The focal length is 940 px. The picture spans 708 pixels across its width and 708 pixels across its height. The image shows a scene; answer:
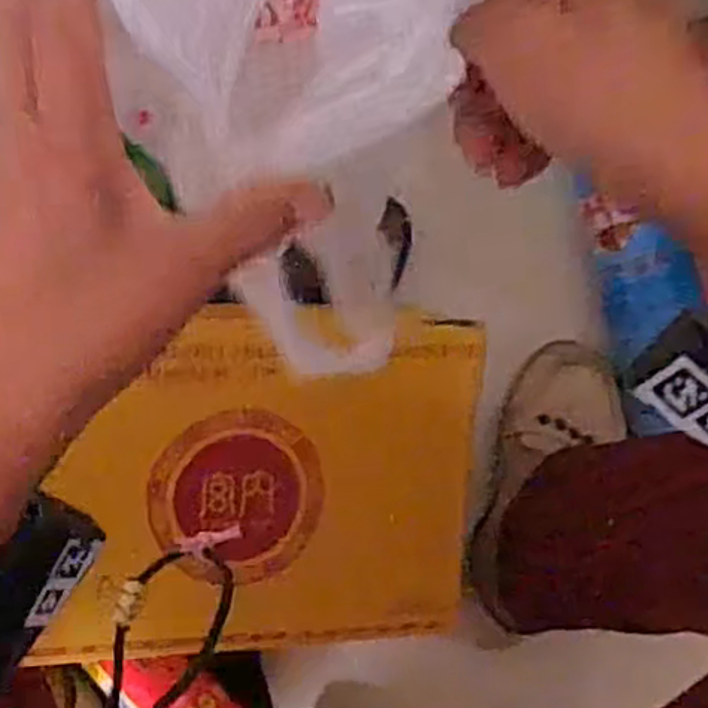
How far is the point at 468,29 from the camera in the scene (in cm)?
34.1

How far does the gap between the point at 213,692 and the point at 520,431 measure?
290 mm

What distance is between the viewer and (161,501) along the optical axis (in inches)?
21.27

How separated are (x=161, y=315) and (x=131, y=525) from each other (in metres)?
0.28

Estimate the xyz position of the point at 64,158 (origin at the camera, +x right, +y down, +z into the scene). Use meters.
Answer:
(-0.086, -0.058, 0.273)

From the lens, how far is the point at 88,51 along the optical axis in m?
0.28

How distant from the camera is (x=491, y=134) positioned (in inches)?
14.52

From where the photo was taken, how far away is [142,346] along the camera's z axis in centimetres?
28.6

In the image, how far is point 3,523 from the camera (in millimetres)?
257

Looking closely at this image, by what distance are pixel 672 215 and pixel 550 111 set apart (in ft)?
0.18

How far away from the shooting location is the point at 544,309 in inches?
28.74

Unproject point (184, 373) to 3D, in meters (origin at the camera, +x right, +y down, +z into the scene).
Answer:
(-0.100, 0.012, 0.541)

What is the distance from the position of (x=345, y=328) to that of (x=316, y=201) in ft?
0.42

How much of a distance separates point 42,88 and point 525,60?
164mm

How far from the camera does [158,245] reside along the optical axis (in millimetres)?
286

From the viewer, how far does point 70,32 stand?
0.27 meters

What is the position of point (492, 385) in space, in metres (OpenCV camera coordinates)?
(0.099, 0.026, 0.737)
